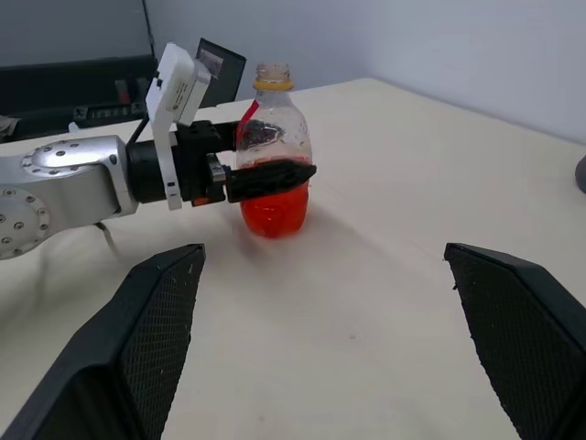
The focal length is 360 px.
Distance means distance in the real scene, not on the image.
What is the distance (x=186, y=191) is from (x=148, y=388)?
8.97 inches

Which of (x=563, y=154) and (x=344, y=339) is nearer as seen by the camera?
(x=344, y=339)

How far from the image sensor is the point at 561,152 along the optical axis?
1.629 ft

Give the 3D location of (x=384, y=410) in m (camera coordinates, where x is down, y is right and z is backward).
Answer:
(0.110, 0.054, -0.209)

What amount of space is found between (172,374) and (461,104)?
728mm

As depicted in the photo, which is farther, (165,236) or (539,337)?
(165,236)

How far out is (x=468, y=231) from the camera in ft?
1.148

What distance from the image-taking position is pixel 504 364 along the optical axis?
7.6cm

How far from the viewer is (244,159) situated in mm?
293

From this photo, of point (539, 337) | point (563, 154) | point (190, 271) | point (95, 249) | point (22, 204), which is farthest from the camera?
point (563, 154)

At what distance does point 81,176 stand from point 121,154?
0.032 meters

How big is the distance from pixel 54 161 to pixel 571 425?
0.292 meters

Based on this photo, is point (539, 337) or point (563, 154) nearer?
point (539, 337)

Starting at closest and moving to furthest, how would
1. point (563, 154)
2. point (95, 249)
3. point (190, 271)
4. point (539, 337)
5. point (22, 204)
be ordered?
point (539, 337) → point (190, 271) → point (22, 204) → point (95, 249) → point (563, 154)

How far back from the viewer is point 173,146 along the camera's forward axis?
26.4cm

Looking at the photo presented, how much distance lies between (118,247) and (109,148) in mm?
108

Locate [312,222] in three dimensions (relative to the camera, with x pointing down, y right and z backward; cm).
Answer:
(0.0, 2.2, -36.4)

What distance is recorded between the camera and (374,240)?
1.113 ft

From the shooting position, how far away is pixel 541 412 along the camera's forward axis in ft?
0.215

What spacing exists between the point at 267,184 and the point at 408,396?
6.87 inches

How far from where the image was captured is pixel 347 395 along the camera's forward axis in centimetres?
21.6

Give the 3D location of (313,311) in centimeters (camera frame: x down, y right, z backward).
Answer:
(6.7, 1.7, -26.9)

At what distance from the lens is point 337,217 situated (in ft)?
1.215
